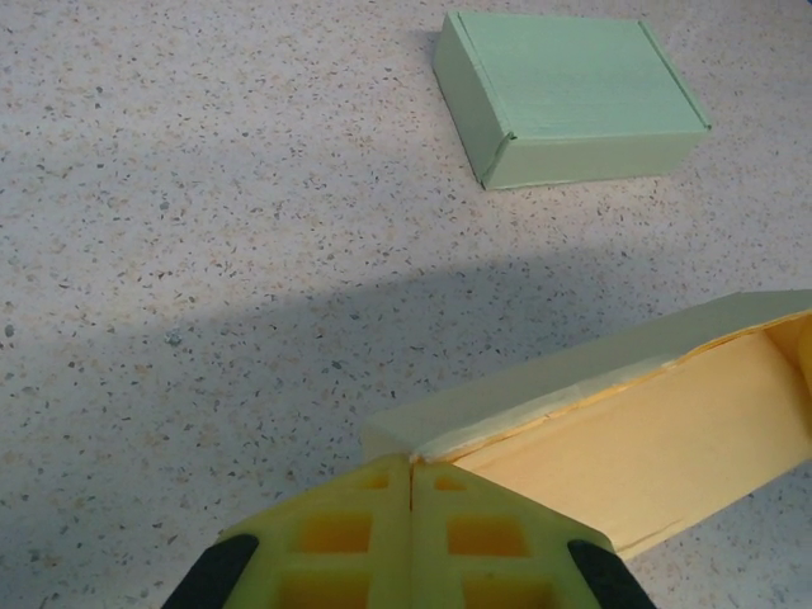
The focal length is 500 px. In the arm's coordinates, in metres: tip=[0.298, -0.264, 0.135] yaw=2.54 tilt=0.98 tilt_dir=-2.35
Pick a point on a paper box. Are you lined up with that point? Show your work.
Paper box: pixel (638, 430)
Where the gripper would land if lowered straight down: (333, 526)
Offset right in the picture ~ 0.068 m
Offset up in the picture ~ 0.019 m
Picture right, in the arm's axes = (cos(yaw), sin(yaw)) = (cos(2.54), sin(2.54)) = (-0.824, 0.566)
Picture up, in the arm's axes = (-sin(yaw), cos(yaw)) = (-0.566, -0.824)
Move = offset right * picture right + offset up * picture up = 0.068 * (-0.824, 0.566) + 0.019 * (-0.566, -0.824) = (-0.067, 0.023) m
New position = tip + move = (0.298, -0.264) + (-0.067, 0.023) = (0.231, -0.241) m
Distance to move = sqrt((-0.067)**2 + 0.023**2) = 0.071 m
Lined up (within 0.02 m)? 0.071 >= 0.02, so no
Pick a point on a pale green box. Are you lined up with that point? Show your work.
Pale green box: pixel (556, 100)
Where the gripper would land if lowered straight down: (333, 526)
Offset right in the picture ~ 0.105 m
Offset up in the picture ~ 0.226 m
Picture right, in the arm's axes = (cos(yaw), sin(yaw)) = (cos(2.54), sin(2.54)) = (-0.824, 0.566)
Picture up, in the arm's axes = (-sin(yaw), cos(yaw)) = (-0.566, -0.824)
Move = offset right * picture right + offset up * picture up = 0.105 * (-0.824, 0.566) + 0.226 * (-0.566, -0.824) = (-0.214, -0.127) m
New position = tip + move = (0.298, -0.264) + (-0.214, -0.127) = (0.084, -0.391) m
Distance to move = sqrt((-0.214)**2 + (-0.127)**2) = 0.249 m
Lined up (within 0.02 m)? 0.249 >= 0.02, so no
